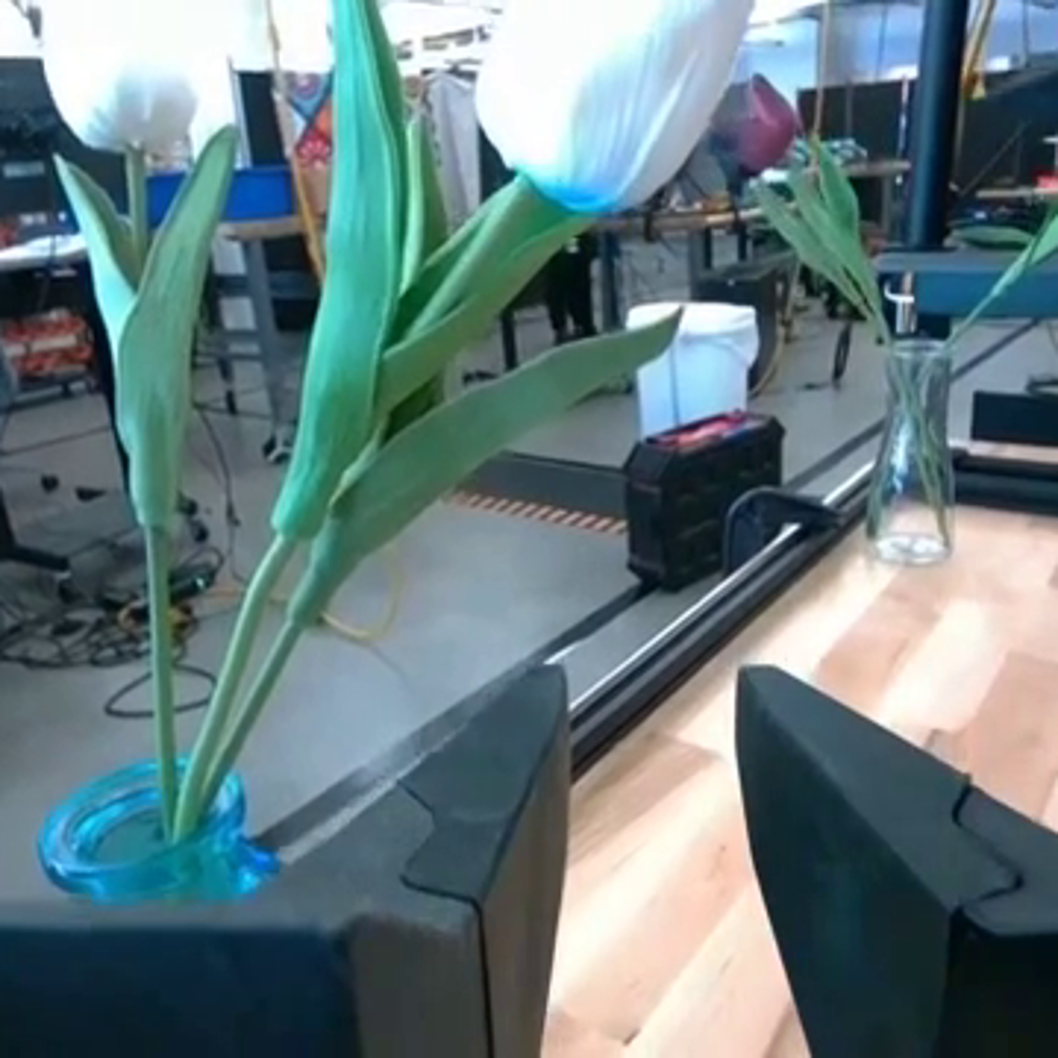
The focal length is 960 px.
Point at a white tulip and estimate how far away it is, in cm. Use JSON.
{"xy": [127, 45], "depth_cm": 23.3}
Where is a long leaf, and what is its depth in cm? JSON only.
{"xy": [154, 351], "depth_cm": 22.9}
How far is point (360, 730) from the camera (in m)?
2.06
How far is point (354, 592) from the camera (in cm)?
275.4
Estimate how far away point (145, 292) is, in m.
0.23
